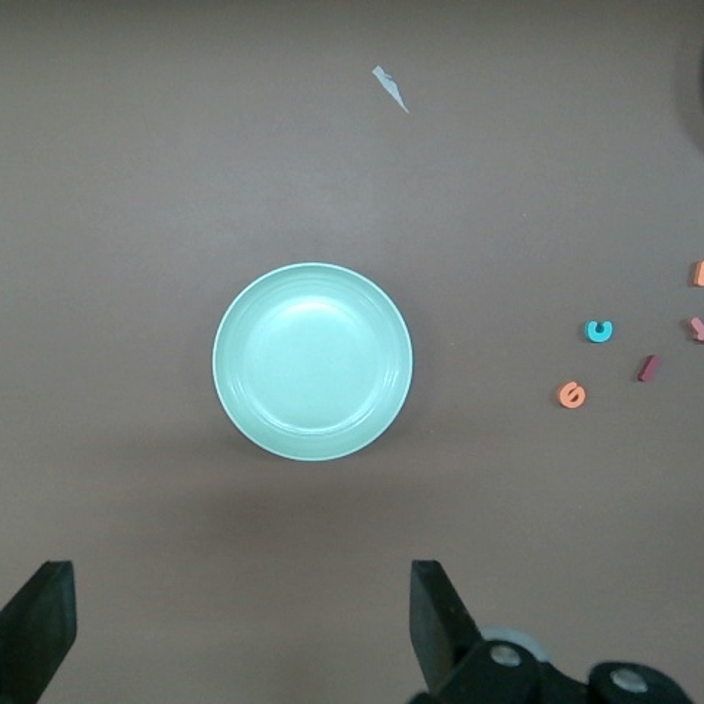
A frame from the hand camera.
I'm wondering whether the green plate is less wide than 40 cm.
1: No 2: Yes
2: Yes
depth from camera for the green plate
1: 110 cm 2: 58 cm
2: 58 cm
